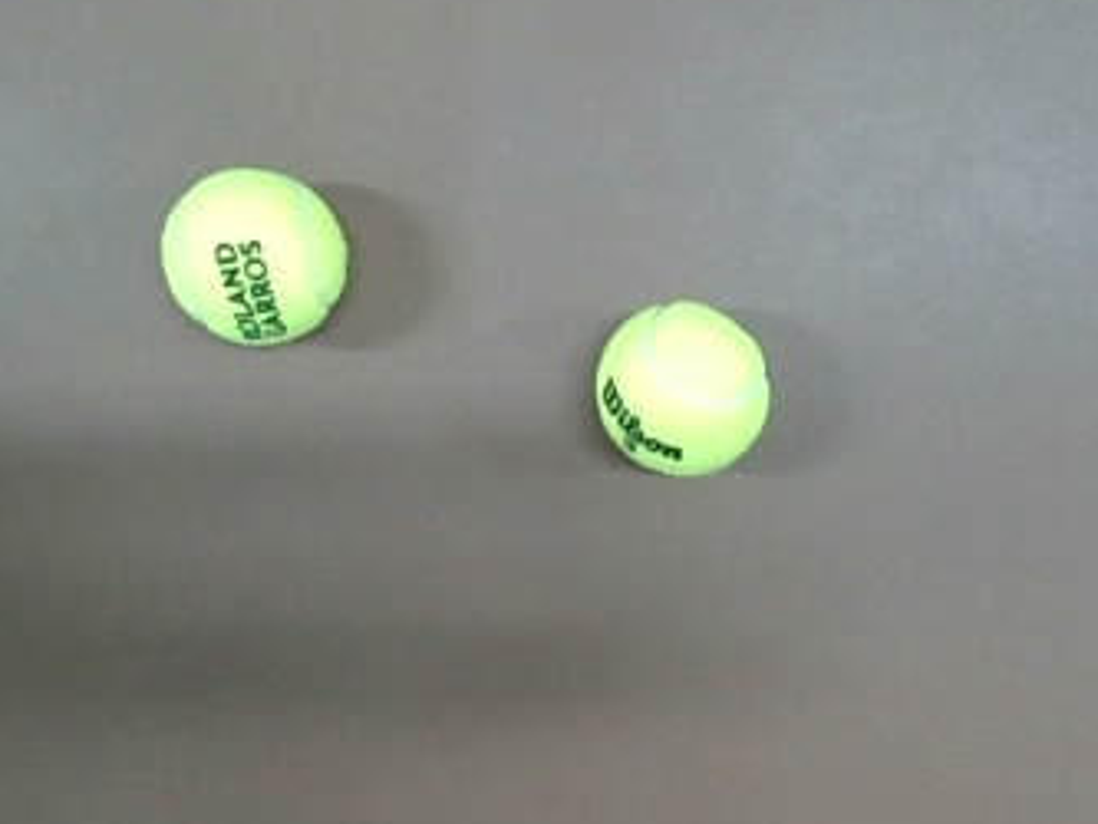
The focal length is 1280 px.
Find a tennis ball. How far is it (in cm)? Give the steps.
Position in the image: (684, 374)
Edges: (620, 328), (744, 452)
Span in the image = √((744 - 620)² + (452 - 328)²) = 175 px
Real span ≈ 6.6 cm
Distance = focal length × real span / span in the image = 1280 × 6.6 / 175 = 48.3 cm
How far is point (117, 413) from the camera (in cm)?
54.2
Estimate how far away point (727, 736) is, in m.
0.56
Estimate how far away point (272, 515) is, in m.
0.55
